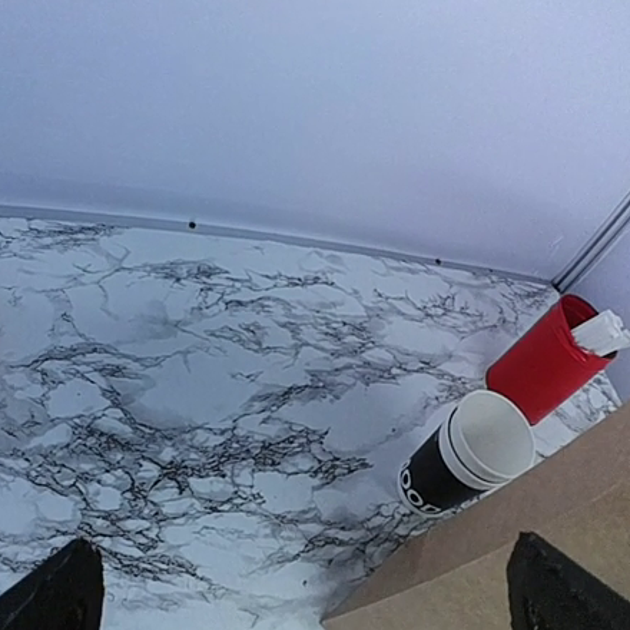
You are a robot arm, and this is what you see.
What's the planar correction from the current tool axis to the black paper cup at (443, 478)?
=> Right: 12.3cm; down: 20.3cm.
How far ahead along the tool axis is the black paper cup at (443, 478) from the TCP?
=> 23.7cm.
